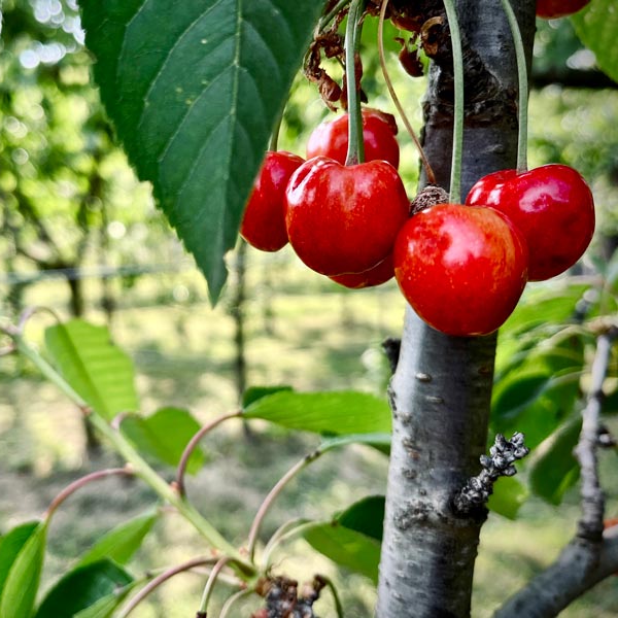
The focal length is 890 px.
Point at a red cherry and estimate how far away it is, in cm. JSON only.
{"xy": [460, 268], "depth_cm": 16.4}
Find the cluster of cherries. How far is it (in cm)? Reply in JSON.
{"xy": [425, 241], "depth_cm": 16.5}
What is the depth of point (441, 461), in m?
0.189
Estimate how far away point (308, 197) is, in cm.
17.2
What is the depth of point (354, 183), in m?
0.170
